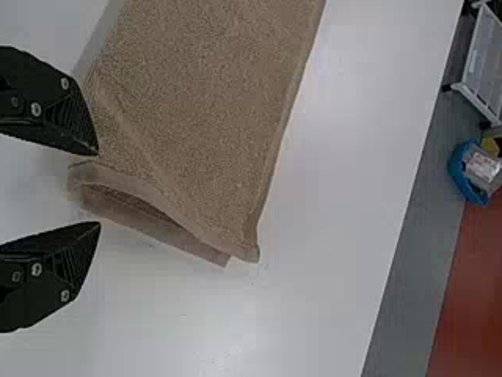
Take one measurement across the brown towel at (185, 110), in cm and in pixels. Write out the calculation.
True span ≈ 17.1 cm
Edges: (83, 84), (281, 135)
Span in pixels = sqrt((281 - 83)^2 + (135 - 84)^2) = 204 px
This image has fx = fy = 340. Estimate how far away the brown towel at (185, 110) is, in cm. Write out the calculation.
Depth = focal length * true span / span in pixels = 340 * 17.1 / 204 = 28.5 cm
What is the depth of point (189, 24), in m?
0.277
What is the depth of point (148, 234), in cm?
25.5
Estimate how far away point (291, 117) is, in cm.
32.5
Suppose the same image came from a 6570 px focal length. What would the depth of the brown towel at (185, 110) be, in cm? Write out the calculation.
Depth = focal length * true span / span in pixels = 6570 * 17.1 / 204 = 550.7 cm
